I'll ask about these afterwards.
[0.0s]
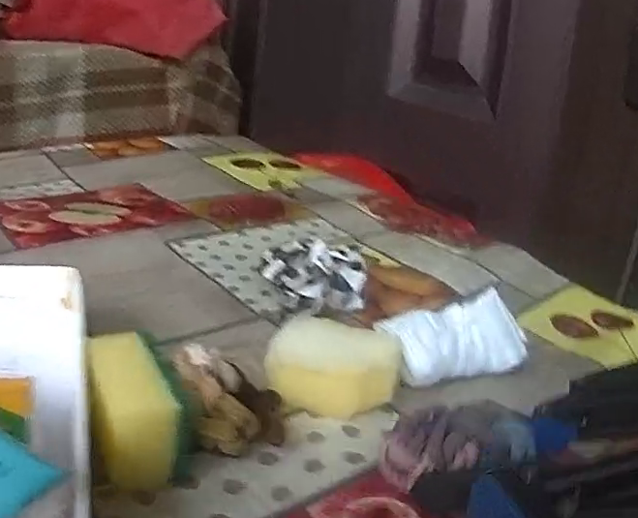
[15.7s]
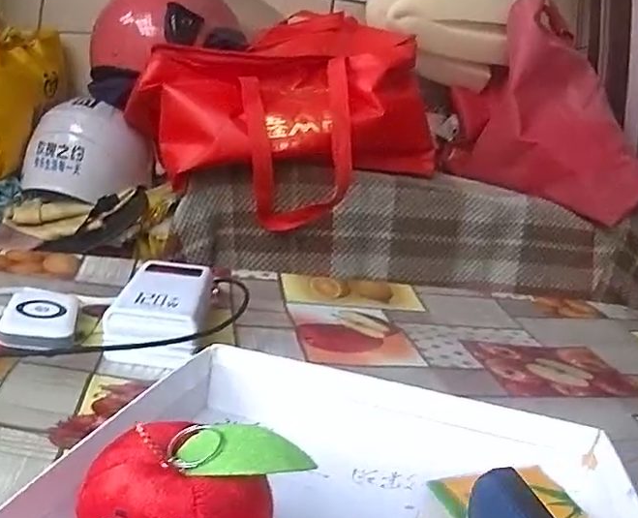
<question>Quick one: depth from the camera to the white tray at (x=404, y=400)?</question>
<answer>About 33 cm</answer>
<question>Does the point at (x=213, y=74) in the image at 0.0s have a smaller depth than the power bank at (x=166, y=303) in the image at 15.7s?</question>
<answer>No</answer>
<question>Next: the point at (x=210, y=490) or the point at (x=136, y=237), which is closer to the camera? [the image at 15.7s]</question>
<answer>The point at (x=210, y=490)</answer>
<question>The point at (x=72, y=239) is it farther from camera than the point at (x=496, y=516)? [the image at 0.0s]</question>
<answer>Yes</answer>
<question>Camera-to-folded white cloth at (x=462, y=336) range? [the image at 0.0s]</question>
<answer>About 33 cm</answer>
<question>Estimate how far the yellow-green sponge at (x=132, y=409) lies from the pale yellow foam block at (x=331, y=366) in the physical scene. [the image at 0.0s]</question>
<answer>About 11 cm</answer>
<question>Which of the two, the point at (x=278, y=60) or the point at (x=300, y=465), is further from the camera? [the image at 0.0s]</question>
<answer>The point at (x=278, y=60)</answer>
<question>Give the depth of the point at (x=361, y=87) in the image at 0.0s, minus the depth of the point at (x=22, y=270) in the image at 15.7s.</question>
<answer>45 cm</answer>
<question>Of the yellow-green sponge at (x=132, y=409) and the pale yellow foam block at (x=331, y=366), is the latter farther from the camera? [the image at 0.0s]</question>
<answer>Yes</answer>
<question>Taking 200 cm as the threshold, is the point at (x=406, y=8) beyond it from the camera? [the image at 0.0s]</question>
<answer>No</answer>
